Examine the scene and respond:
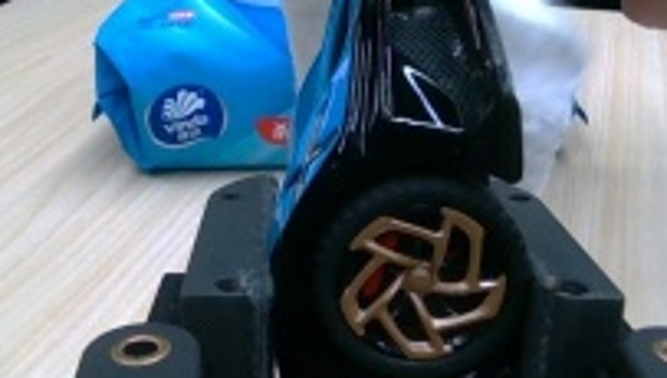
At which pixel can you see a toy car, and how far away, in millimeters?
(399, 202), 80 millimeters

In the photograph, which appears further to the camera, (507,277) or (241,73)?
(241,73)

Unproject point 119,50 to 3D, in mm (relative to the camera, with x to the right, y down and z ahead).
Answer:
(-92, -60, 305)

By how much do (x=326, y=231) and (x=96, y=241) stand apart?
23.4 centimetres

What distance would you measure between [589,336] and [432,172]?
0.080 feet

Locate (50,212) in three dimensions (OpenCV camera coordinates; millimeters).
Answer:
(-126, 10, 313)

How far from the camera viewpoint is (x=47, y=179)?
1.103 ft

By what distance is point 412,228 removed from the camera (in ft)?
0.261

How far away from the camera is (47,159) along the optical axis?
0.352 meters

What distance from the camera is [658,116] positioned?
367mm

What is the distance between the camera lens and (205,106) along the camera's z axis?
31.0 centimetres

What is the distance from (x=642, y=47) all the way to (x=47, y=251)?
1.180 feet

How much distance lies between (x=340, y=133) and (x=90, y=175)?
0.281 metres

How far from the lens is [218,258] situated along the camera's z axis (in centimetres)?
8.0

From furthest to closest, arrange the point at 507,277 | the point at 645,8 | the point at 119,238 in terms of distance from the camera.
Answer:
1. the point at 119,238
2. the point at 645,8
3. the point at 507,277

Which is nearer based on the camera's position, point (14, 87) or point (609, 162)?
point (609, 162)

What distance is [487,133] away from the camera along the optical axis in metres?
0.083

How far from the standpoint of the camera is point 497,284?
3.14 inches
